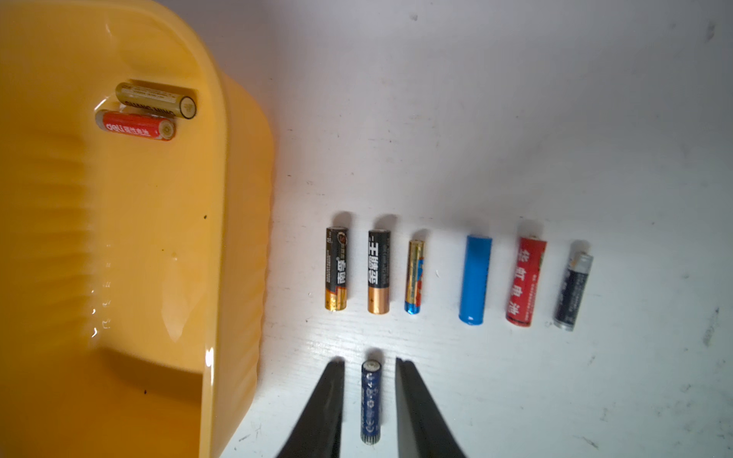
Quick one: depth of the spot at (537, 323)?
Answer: 16 cm.
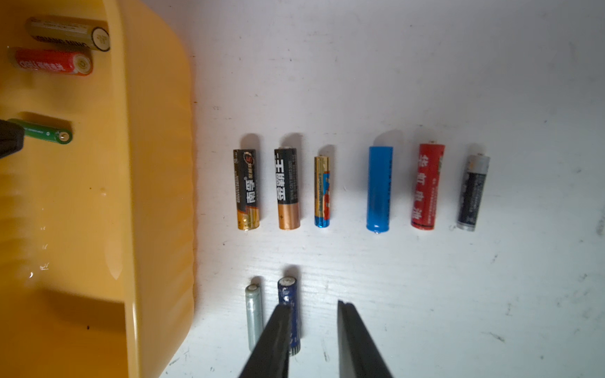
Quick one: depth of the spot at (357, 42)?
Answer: 14 cm.
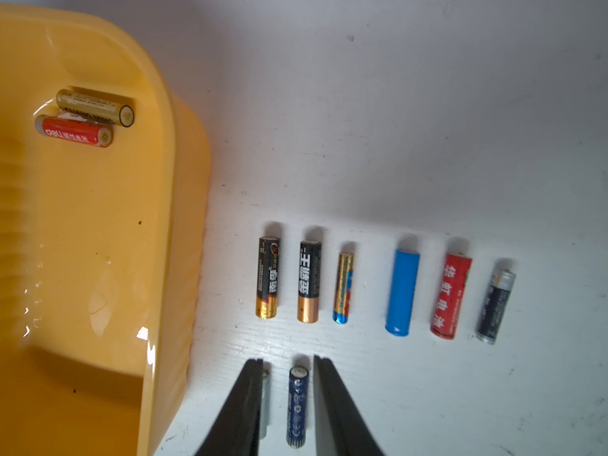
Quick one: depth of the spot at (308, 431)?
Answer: 18 cm.
